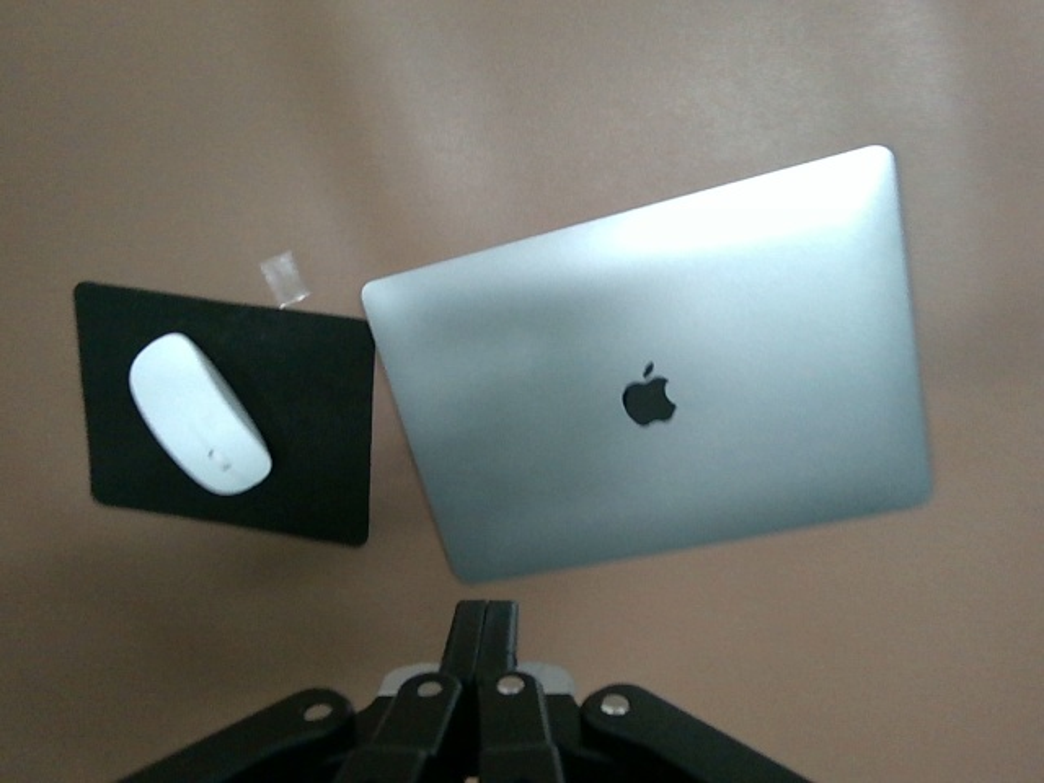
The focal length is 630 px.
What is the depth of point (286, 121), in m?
0.365
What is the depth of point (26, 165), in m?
0.393
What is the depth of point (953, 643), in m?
0.405
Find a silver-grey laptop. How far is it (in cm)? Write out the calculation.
Pixel: (682, 371)
Opposite edges: (414, 453), (912, 320)
Apparent size = √((912 − 414)² + (453 − 320)²) = 515 px
Physical size ≈ 30.4 cm
Distance from the camera = focal length × physical size ÷ apparent size = 630 × 30.4 ÷ 515 = 37.2 cm
